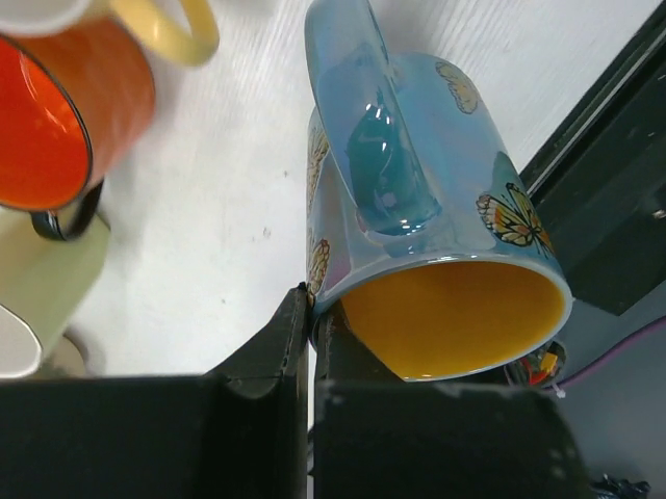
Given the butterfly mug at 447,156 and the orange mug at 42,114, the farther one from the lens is the orange mug.
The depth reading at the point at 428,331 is 17 cm.
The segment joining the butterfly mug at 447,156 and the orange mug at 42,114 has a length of 25 cm.
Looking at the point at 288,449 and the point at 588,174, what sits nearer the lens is the point at 288,449.
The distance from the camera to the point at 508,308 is 15 cm.
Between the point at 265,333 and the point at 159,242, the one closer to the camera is the point at 265,333.
